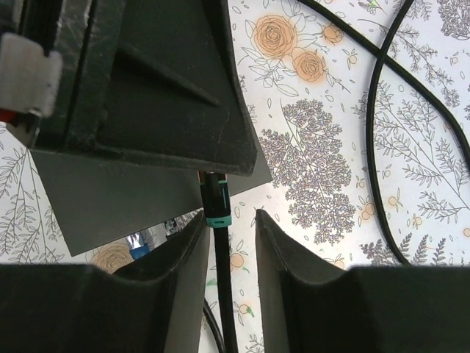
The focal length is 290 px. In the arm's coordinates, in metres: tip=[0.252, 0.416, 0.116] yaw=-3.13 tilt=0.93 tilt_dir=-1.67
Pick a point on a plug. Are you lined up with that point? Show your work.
Plug: pixel (218, 201)
Where the gripper would land if it went straight down: (232, 216)
Error right in the picture ≈ -0.010 m
Error up in the picture ≈ 0.009 m
Picture right, in the arm's axes = (cos(yaw), sin(yaw)) = (cos(-3.13), sin(-3.13)) = (-1.000, -0.012)
Picture up, in the arm's axes = (-sin(yaw), cos(yaw)) = (0.012, -1.000)
Move = error right × picture right + error up × picture up = -0.010 × (-1.000, -0.012) + 0.009 × (0.012, -1.000) = (0.010, -0.009) m
Goal = tip + move = (0.252, 0.416) + (0.010, -0.009) = (0.262, 0.407) m
Length of the move = √(0.010² + (-0.009)²) = 0.013 m
Lined up (within 0.02 m)? 0.013 < 0.02, so yes
